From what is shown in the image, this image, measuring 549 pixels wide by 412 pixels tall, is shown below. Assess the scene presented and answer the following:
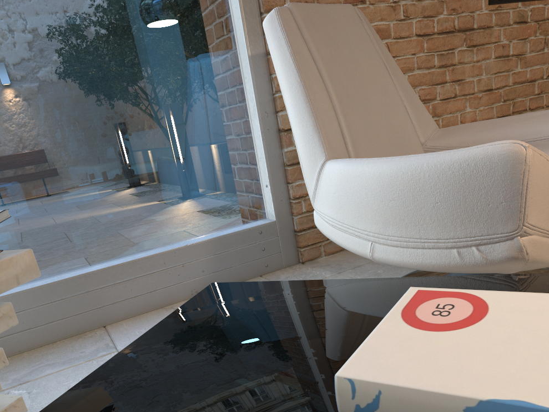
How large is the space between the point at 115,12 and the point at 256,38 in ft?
1.75

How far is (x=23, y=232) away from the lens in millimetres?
1772

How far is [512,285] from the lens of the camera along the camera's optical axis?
0.76m

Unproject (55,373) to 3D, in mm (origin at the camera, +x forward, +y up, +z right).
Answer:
(1505, -538, -713)

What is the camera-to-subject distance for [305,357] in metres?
0.64

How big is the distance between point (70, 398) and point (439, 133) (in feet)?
5.39

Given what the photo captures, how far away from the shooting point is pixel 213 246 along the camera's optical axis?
2049 millimetres

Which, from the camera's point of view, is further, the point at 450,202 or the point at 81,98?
the point at 81,98

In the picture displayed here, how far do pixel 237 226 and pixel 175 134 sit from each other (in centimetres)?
46

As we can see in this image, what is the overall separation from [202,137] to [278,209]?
438 mm

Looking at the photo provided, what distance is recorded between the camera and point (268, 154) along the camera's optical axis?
2137mm

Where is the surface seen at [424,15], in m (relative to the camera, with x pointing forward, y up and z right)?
(2.42, 0.86, 0.69)

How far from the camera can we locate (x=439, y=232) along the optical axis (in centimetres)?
109

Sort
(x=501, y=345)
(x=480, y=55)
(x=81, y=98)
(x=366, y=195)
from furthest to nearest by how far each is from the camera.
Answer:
(x=480, y=55) → (x=81, y=98) → (x=366, y=195) → (x=501, y=345)

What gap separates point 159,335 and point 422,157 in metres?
0.70

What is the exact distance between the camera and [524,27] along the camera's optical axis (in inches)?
108

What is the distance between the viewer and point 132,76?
6.32 feet

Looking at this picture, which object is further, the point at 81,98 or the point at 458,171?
the point at 81,98

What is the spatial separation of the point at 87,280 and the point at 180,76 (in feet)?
2.84

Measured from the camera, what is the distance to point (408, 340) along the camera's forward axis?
1.72 ft

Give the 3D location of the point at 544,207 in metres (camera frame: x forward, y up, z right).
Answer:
(1.03, 0.00, 0.57)

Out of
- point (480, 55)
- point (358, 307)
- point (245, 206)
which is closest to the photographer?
point (358, 307)
